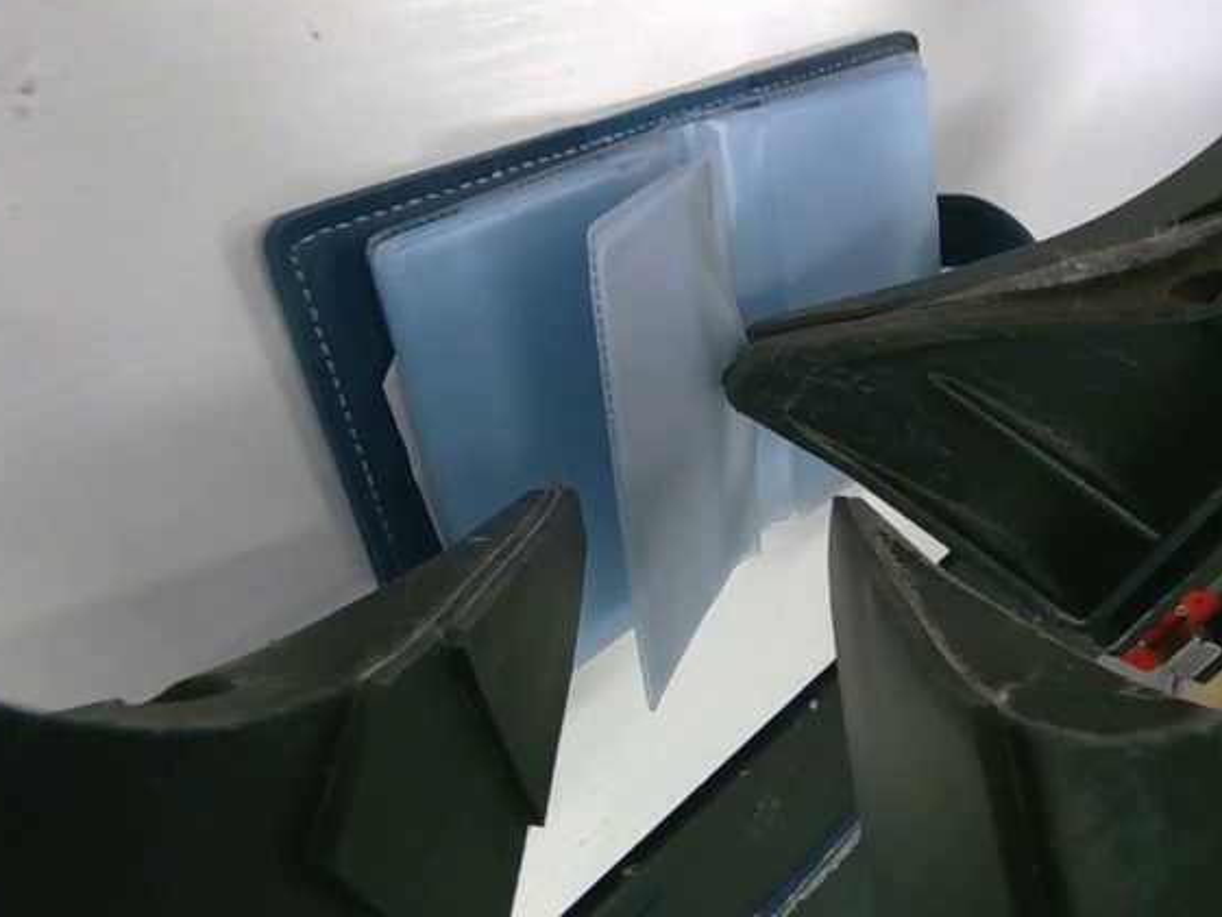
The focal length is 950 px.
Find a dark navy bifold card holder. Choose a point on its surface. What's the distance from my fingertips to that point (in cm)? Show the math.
Where the fingertips would meet: at (701, 510), depth ≈ 14.9 cm
Dark navy bifold card holder: at (560, 269), depth ≈ 16.3 cm
Forward = object depth − fingertip depth = 16.3 − 14.9 = 1.4 cm
Right of the fingertips ≈ -2.5 cm
Down from the fingertips ≈ -4.0 cm
Total distance = √(forward² + right² + down²) = √(1.4² + (-2.5)² + (-4.0)²) = 4.9 cm
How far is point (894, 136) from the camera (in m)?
0.220
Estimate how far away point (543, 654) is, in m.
0.118
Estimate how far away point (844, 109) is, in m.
0.206
